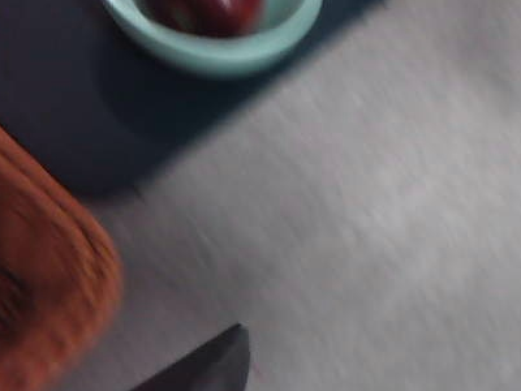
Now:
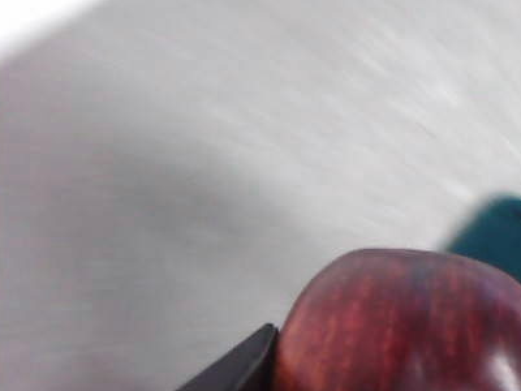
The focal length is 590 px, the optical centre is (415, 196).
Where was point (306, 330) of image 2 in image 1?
moved
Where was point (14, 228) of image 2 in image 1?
out of view
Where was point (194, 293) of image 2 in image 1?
out of view
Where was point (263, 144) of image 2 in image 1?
out of view
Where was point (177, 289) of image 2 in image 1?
out of view
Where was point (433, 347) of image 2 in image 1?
moved
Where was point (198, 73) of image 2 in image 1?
out of view
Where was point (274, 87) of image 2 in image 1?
out of view
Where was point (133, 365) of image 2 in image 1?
out of view
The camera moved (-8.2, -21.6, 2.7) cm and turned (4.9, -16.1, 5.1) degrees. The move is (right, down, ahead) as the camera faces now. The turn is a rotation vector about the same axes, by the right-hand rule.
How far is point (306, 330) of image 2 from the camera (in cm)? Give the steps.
In image 1: it moved, so can't triangulate
Depth ≈ 10.2 cm
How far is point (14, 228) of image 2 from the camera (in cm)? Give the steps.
In image 1: out of view, so can't triangulate
Depth ≈ 40.4 cm
